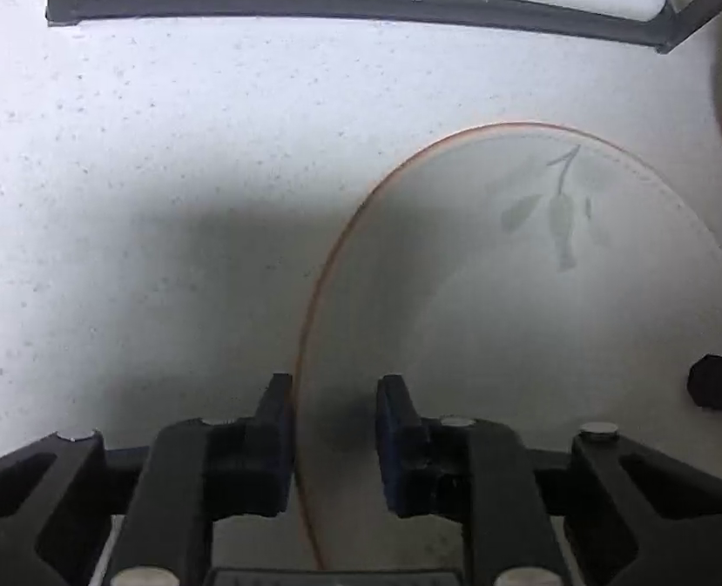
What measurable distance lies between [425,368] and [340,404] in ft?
0.095

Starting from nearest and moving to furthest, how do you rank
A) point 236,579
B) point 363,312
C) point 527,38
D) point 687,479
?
1. point 236,579
2. point 687,479
3. point 363,312
4. point 527,38

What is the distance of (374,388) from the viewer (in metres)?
0.177

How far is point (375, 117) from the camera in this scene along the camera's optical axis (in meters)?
0.215

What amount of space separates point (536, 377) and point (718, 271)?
0.084 m

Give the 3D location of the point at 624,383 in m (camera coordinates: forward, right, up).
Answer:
(0.209, 0.090, -0.032)

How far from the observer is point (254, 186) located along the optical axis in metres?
0.192

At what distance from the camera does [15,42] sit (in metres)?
0.173

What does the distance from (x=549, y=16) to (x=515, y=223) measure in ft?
0.366

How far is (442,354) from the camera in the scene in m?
0.191

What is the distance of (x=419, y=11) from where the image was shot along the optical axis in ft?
0.753

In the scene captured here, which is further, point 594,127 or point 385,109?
point 594,127

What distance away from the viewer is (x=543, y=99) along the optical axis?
24.9 cm

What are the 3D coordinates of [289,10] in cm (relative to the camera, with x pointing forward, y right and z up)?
(20.8, -2.4, 9.7)

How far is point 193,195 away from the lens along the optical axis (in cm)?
18.4

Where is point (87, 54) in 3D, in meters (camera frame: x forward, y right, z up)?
(0.181, -0.085, 0.073)

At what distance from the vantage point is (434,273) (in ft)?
0.636

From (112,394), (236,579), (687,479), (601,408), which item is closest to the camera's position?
(236,579)

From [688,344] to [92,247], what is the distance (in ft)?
0.650

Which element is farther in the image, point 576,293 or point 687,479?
point 576,293

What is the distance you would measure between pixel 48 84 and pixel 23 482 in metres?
0.136

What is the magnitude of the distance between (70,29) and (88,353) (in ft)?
0.338

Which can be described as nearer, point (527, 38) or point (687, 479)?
point (687, 479)
